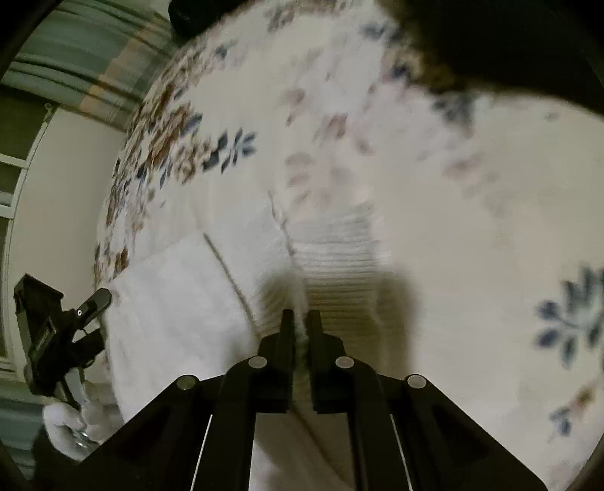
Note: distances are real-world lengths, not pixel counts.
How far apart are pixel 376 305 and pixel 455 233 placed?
72 millimetres

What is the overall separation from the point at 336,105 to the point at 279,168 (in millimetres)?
86

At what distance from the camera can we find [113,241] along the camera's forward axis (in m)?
0.509

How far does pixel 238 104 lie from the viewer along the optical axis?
0.280 metres

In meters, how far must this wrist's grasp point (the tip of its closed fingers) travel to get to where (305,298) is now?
0.040

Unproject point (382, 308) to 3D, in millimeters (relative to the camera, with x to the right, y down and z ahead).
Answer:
(55, 34, 143)

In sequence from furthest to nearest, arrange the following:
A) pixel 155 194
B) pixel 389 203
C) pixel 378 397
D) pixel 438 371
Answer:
pixel 155 194 > pixel 389 203 > pixel 438 371 > pixel 378 397

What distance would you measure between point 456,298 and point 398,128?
5.31 inches

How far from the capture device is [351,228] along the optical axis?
164mm

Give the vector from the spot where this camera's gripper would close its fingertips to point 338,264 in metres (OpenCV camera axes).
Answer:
(0.027, -0.031, 0.033)

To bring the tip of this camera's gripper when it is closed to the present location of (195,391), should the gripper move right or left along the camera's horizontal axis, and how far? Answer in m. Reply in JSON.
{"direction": "left", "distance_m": 0.035}

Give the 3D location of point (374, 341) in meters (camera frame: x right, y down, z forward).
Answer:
(0.049, 0.056, 0.141)

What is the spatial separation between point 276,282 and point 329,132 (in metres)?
0.140

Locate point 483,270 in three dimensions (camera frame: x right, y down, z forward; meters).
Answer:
(0.115, 0.009, 0.111)

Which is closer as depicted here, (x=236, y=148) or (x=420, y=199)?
(x=420, y=199)

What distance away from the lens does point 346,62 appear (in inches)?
7.50

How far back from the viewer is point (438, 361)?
11.6 centimetres

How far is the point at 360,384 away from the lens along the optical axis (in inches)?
2.49

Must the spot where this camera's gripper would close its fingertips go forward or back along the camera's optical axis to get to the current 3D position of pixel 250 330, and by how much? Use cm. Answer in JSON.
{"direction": "forward", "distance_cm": 4.5}

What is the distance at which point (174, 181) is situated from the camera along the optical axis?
331mm

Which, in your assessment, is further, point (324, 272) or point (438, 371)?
point (324, 272)

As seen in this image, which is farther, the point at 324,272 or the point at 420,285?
the point at 324,272

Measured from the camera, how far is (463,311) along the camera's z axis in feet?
0.376

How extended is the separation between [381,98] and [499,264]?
0.551 ft

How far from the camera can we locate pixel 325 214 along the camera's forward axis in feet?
0.581

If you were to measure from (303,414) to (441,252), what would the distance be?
0.150 m

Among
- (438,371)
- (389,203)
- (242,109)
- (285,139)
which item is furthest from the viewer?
(242,109)
